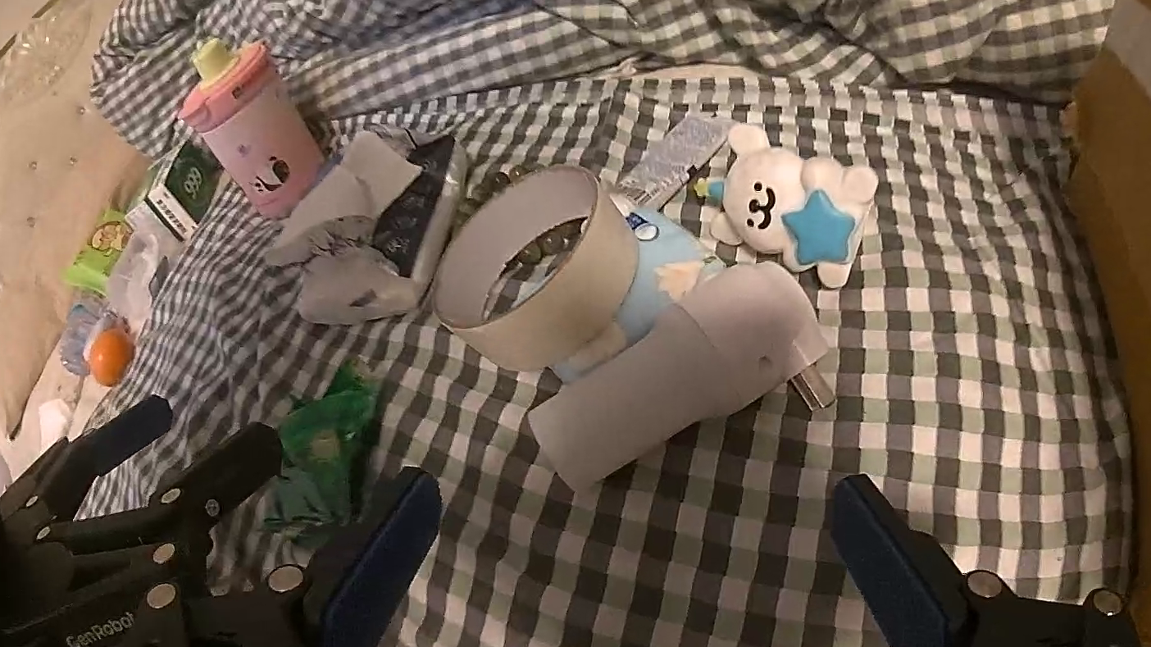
the tape roll at 580,298 width estimate: 2.8 inches
measured depth of the tape roll at 580,298: 6.6 inches
